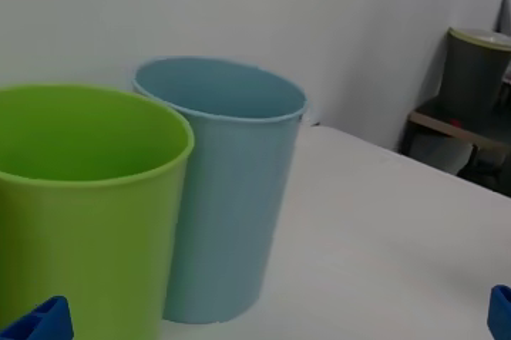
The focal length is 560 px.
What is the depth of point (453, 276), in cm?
70.0
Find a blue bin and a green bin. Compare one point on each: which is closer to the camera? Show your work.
Blue bin: pixel (245, 133), depth ~ 45.7 cm
Green bin: pixel (94, 198), depth ~ 32.6 cm
Compare the depths: 32.6 < 45.7
Closer to the camera: green bin
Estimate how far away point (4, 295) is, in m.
0.353
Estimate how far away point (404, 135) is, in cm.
168.6
